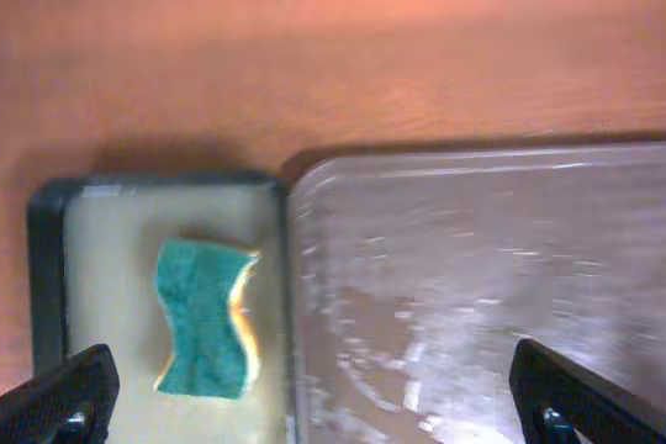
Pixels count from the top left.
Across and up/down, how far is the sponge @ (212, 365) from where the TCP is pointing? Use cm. left by 8, down by 15
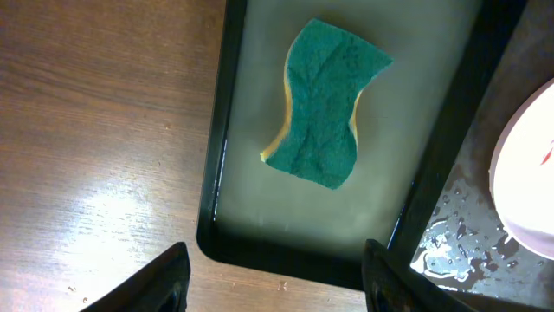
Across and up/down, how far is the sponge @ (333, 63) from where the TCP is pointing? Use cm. right by 4, up by 4
